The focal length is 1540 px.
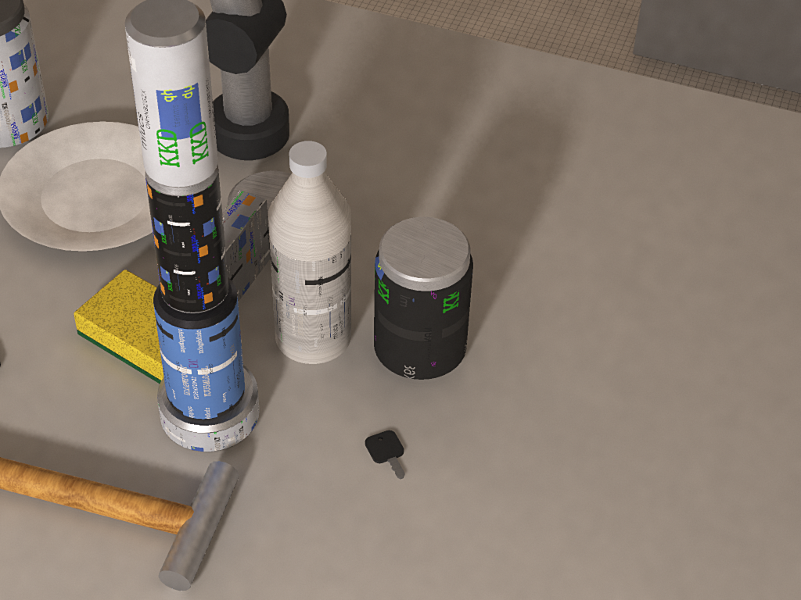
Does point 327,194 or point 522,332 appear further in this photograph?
point 522,332

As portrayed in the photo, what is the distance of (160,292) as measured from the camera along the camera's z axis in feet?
3.967

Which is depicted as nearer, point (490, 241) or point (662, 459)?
point (662, 459)

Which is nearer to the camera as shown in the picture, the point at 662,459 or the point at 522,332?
the point at 662,459

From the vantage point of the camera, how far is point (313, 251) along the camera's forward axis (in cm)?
126.3

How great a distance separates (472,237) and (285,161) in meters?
0.213

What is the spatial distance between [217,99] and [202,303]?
0.428m

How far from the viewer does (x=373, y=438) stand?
4.294 ft

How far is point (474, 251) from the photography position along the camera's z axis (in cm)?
146.7

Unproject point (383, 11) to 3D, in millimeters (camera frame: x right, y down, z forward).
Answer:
(-32, -554, 2945)

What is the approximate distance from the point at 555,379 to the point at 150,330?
0.361 meters

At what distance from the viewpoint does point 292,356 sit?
1.367 meters

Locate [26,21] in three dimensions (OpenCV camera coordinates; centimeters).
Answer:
(-36.1, -26.9, 147.9)

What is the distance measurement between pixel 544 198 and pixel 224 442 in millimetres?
432

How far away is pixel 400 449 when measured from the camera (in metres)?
1.302

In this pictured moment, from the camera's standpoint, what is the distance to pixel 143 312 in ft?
4.484

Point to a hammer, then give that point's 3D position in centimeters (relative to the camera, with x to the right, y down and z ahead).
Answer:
(138, 509), at (-21.0, 16.8, 123.0)

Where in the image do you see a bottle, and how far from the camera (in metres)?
[310,260], 1.271 metres

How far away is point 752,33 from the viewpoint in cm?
274.4
